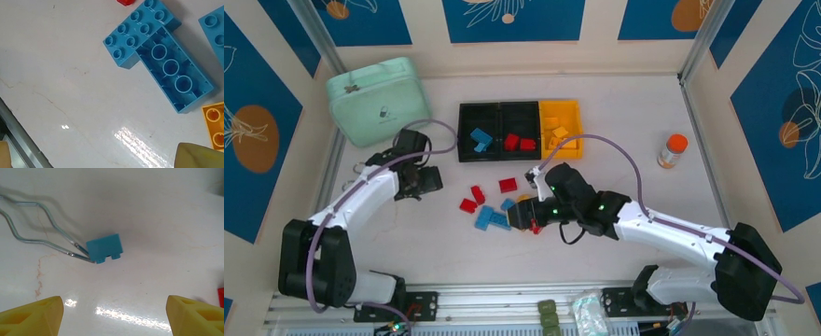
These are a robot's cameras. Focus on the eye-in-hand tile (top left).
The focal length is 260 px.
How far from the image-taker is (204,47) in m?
0.212

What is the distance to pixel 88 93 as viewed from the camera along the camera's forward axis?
27.3 centimetres

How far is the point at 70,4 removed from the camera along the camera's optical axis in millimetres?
301

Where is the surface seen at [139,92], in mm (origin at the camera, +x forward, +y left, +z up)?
(241, -24, -7)

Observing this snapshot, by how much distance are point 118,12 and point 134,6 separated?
0.019m

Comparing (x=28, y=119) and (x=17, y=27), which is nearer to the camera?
(x=28, y=119)

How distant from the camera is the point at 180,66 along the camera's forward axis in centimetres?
20.2

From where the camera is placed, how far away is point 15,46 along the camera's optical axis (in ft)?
1.158

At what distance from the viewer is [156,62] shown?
8.52 inches

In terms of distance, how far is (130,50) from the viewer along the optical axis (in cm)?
22.7

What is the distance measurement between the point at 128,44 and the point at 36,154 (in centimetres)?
17.6

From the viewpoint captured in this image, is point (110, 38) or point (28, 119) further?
point (28, 119)

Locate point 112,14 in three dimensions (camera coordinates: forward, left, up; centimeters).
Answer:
(26.6, 0.0, 7.2)

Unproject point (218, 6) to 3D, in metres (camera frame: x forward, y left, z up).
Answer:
(0.209, -0.084, 0.061)

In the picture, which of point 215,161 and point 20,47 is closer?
point 215,161

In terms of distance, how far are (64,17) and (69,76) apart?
73 mm

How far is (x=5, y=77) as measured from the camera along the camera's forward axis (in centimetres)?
35.9

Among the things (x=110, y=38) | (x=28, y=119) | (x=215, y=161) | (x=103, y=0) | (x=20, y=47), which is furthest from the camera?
(x=20, y=47)

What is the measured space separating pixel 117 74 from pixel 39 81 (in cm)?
11.3

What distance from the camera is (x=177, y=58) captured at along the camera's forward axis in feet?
0.691

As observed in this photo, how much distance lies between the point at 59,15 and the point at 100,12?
6.3 cm

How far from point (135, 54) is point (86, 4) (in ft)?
0.328

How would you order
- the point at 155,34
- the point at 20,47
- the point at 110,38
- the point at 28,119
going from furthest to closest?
the point at 20,47
the point at 28,119
the point at 110,38
the point at 155,34
